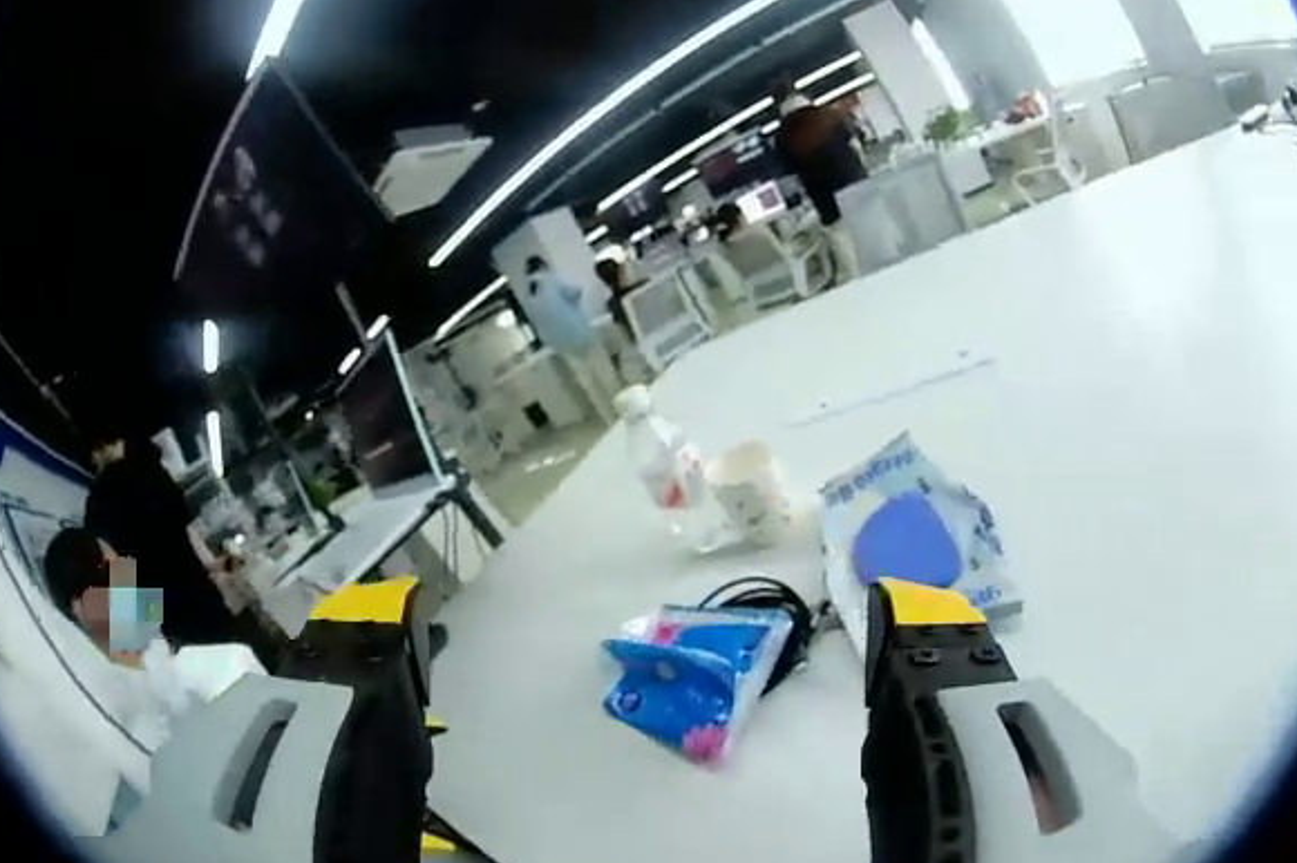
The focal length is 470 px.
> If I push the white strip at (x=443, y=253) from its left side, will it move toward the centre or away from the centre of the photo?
toward the centre
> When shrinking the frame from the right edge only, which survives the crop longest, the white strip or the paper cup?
the white strip
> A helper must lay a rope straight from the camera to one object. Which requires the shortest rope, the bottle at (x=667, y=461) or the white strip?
the bottle
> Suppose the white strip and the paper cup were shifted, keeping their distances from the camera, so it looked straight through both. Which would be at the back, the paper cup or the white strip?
the white strip
